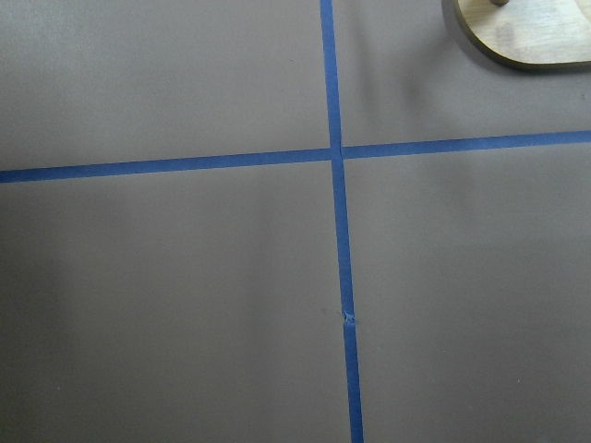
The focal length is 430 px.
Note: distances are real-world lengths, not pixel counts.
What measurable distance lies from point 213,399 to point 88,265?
14.6 centimetres

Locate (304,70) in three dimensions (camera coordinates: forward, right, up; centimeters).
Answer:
(34.5, 0.7, 12.3)

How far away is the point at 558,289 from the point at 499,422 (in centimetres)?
11.7

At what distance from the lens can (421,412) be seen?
0.342 meters

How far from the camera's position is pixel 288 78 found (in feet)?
1.132

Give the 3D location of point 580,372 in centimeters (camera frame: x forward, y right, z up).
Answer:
(34.4, 22.9, -12.0)

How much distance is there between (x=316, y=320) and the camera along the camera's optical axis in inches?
13.48

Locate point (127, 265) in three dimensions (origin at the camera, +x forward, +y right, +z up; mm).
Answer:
(341, -133, -33)

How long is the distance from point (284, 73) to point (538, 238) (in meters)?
0.244

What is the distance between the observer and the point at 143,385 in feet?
1.114

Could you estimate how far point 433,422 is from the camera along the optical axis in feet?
1.122

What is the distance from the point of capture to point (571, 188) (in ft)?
1.137

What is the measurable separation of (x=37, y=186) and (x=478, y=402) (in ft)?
1.286

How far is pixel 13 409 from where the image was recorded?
337 mm

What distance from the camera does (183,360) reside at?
0.340 metres

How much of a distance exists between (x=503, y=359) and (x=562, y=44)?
25.9 cm

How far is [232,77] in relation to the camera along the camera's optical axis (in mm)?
345

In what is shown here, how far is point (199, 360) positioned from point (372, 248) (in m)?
0.163
